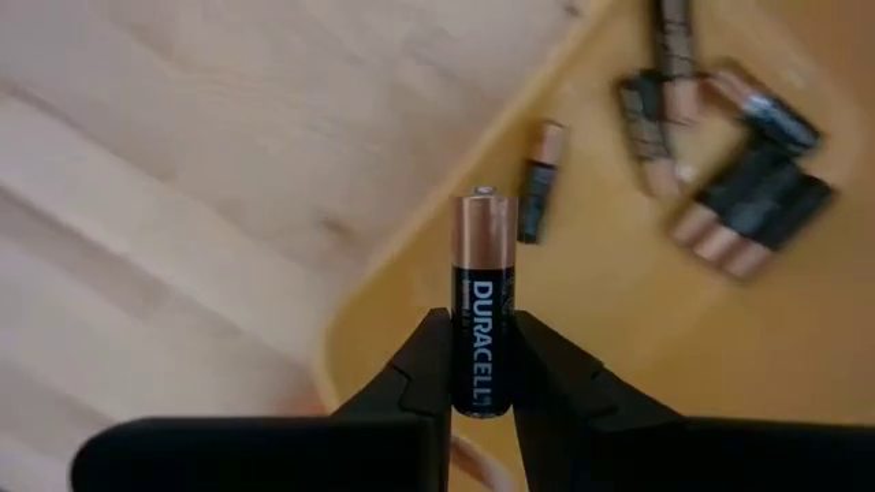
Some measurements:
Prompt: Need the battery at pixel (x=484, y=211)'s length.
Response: roughly 0.048 m

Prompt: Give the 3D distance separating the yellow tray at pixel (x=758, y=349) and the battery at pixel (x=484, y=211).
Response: roughly 0.164 m

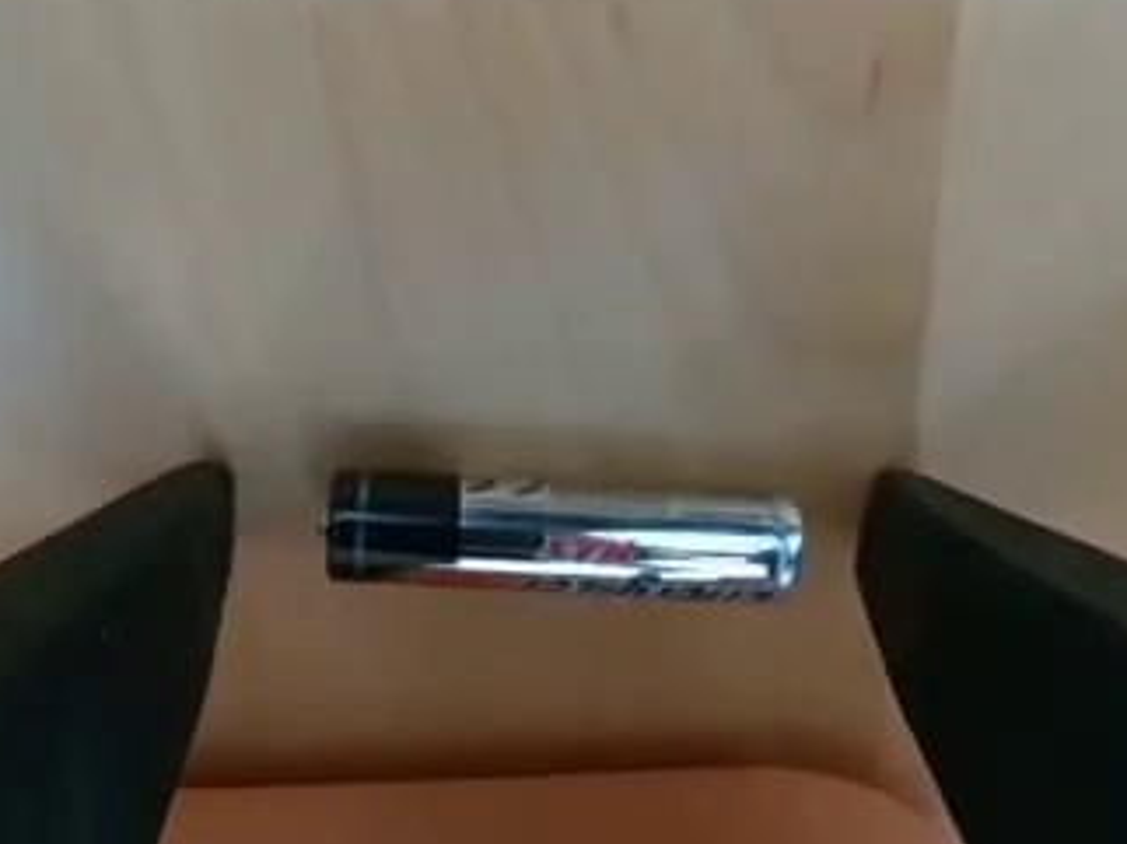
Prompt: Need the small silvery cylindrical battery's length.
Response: roughly 0.041 m

